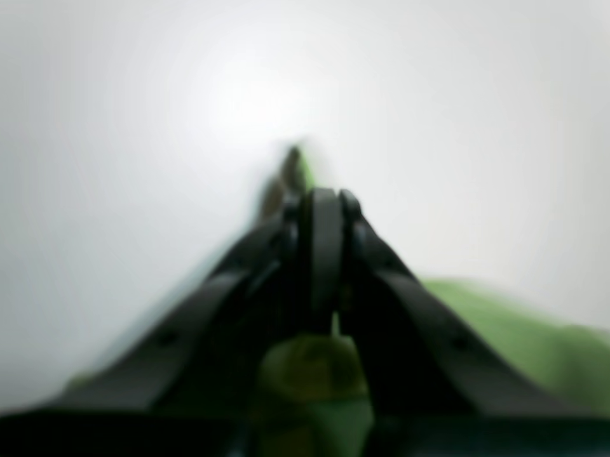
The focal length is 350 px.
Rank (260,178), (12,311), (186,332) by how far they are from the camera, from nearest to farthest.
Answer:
(186,332), (12,311), (260,178)

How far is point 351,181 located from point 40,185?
0.122 m

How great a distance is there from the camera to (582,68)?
0.782ft

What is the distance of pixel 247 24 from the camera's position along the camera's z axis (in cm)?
14.7

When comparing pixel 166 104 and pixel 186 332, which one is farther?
pixel 166 104

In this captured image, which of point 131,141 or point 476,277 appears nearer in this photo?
point 131,141

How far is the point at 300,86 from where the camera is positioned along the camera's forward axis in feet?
0.514

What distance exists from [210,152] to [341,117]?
2.53 inches

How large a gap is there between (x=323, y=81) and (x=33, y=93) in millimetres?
111

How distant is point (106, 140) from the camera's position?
0.128m

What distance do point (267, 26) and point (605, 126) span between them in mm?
260

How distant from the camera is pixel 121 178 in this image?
13.0cm

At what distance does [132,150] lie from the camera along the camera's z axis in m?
0.132

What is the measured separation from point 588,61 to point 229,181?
0.890ft

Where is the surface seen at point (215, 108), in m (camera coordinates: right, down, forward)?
(-0.037, -0.049, 0.143)

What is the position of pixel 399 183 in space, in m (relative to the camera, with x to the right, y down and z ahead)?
(0.049, -0.023, 0.177)

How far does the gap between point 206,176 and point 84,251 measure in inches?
2.02

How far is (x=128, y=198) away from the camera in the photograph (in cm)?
13.0

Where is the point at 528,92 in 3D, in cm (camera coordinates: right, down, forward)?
(14.2, -8.7, 21.6)

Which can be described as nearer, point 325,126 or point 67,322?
point 67,322

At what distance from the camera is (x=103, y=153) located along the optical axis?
128 mm

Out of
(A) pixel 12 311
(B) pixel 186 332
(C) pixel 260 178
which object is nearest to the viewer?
(B) pixel 186 332

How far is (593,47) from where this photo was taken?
243mm
